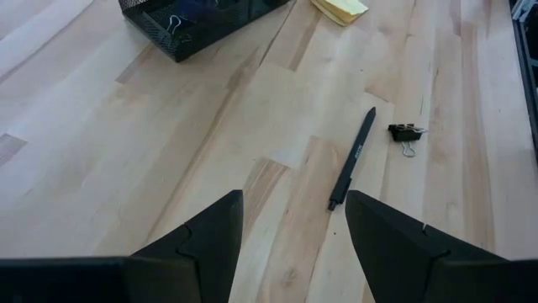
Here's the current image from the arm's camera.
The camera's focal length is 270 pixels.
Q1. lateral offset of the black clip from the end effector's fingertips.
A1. That's 145 millimeters right.

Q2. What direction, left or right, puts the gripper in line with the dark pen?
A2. Right, that's it.

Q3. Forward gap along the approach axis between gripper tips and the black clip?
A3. The black clip is 207 millimeters ahead.

